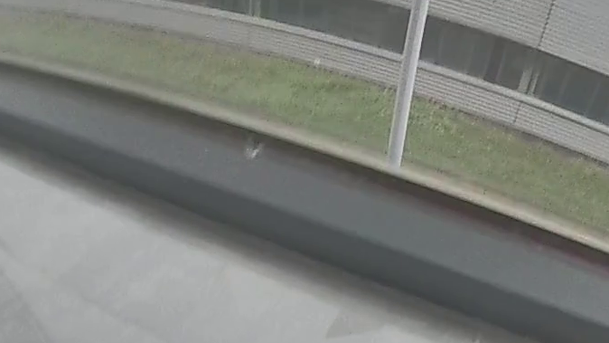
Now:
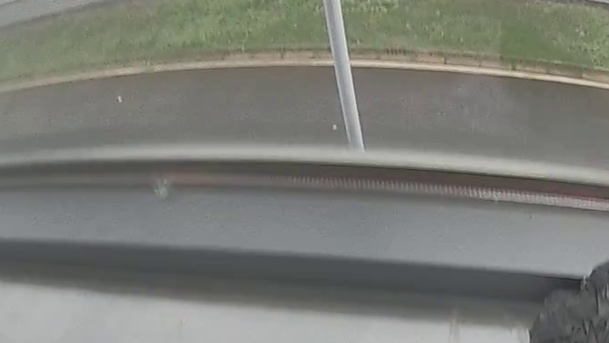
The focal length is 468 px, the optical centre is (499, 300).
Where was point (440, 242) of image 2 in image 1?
[484, 265]
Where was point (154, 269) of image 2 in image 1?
[214, 216]
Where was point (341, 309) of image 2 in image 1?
[376, 301]
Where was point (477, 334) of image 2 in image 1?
out of view
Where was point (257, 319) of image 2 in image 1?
[296, 285]
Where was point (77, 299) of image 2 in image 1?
[130, 217]
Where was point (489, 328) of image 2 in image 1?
out of view
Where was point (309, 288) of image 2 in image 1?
[352, 276]
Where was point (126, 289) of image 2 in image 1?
[180, 224]
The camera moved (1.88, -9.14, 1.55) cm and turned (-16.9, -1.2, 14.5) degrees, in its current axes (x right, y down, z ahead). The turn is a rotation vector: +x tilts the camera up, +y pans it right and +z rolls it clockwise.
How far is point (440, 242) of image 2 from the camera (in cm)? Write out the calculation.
Match in image 1: (484, 265)
Lens distortion: small
With the camera's turn undone = (484, 265) rotated by (16.9, 1.2, -14.5) degrees = (466, 124)
Shift in y = 124 - 242 = -118 px
Pixels from centre = 124 - 300 = -176 px
Depth = (focal length * move down - pixels from centre * move ahead) / shift = (468 * (-9.14) - (-176) * 1.55) / (-118) = (-4277.52 - (-272.8)) / (-118) = -4004.72 / (-118) = 33.9 cm
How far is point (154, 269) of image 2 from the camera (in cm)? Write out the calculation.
Match in image 1: (214, 216)
Lens distortion: too large to triangulate
Estimated depth ~ 34.1 cm
